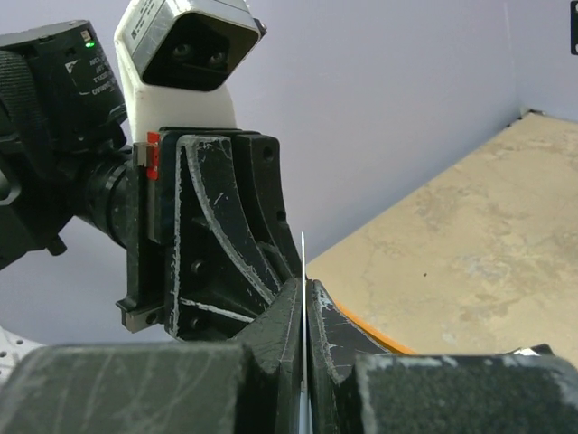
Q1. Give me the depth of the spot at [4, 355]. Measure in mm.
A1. Close to 393 millimetres.

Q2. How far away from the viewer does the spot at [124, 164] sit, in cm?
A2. Roughly 21.9 centimetres.

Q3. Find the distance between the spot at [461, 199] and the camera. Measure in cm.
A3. Somewhere near 66.0 centimetres.

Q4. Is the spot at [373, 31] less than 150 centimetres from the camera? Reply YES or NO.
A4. YES

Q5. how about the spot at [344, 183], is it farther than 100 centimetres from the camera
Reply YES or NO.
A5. NO

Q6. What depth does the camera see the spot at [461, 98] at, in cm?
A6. Depth: 73.9 centimetres.

